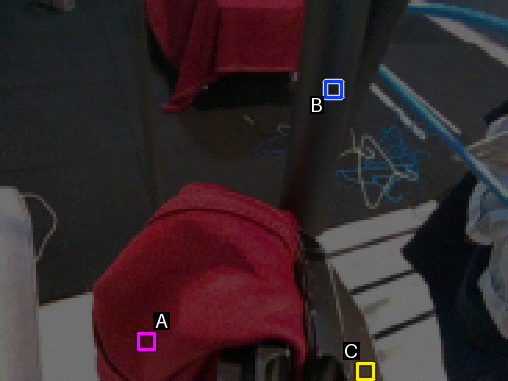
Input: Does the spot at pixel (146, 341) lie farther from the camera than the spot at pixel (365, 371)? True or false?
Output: True.
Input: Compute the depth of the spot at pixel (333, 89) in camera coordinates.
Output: About 92 millimeters.
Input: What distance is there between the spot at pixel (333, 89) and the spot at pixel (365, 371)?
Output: About 65 millimeters.
